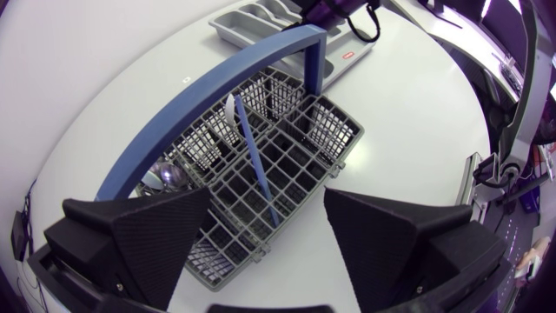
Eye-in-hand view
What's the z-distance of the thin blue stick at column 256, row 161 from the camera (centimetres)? 14.9cm
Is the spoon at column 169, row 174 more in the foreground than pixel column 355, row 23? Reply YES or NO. YES
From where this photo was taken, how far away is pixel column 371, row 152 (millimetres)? 304mm
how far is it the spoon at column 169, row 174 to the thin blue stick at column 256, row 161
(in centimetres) 8.0cm
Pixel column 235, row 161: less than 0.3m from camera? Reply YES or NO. YES
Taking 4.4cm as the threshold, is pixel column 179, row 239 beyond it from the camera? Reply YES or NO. YES
